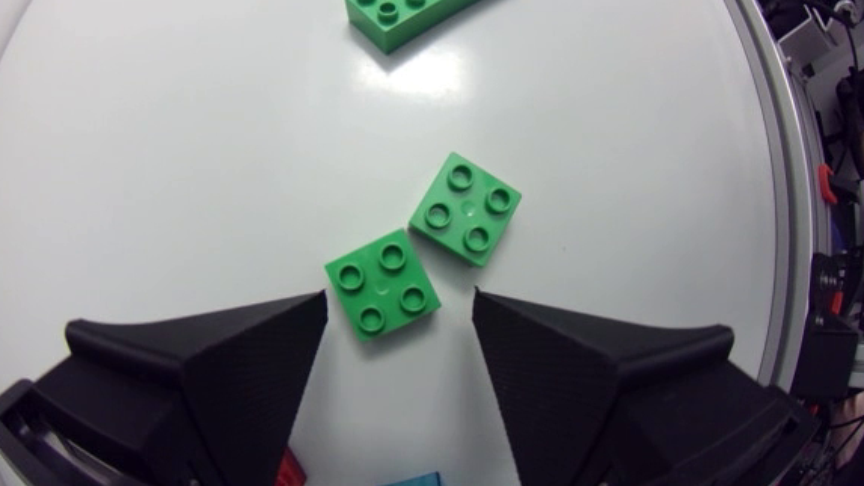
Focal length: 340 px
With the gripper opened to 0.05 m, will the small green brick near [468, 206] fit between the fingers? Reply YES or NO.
YES
